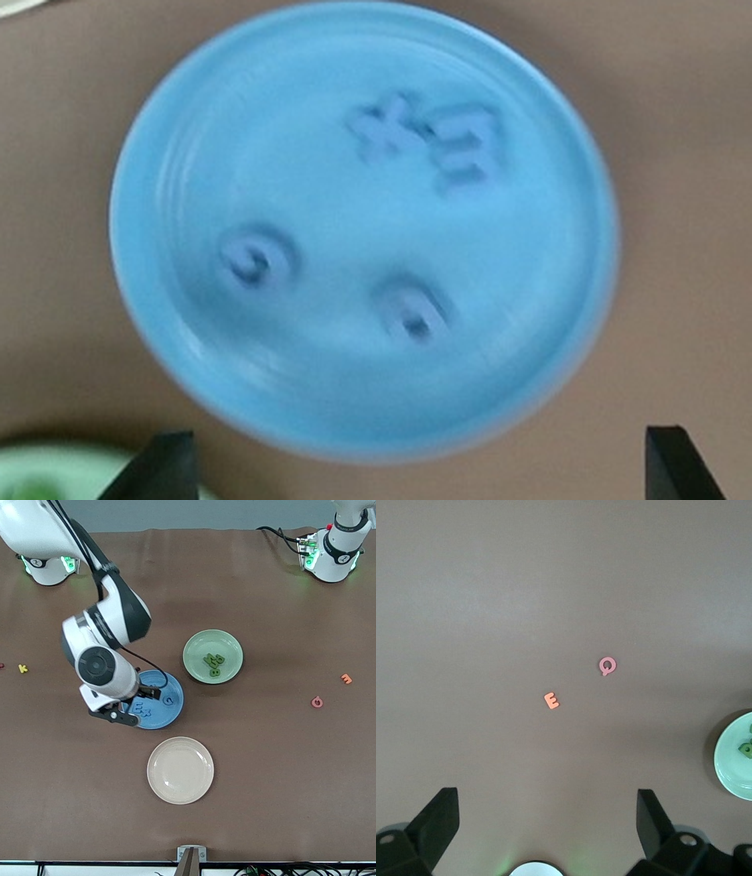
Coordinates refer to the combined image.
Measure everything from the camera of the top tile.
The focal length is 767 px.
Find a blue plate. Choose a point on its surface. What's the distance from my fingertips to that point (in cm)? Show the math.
Where the fingertips would meet: at (421, 443), depth: about 16.4 cm
Blue plate: at (528, 244), depth: about 32.3 cm
Forward = object depth - fingertip depth = 32.3 - 16.4 = 15.9 cm
Right of the fingertips: about 3.4 cm
Down from the fingertips: about -2.7 cm
Straight-line distance = sqrt(forward^2 + right^2 + down^2) = sqrt(15.9^2 + 3.4^2 + (-2.7)^2) = 16.5 cm
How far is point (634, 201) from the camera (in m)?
0.327
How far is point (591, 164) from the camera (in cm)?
29.7
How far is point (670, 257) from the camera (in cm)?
33.6
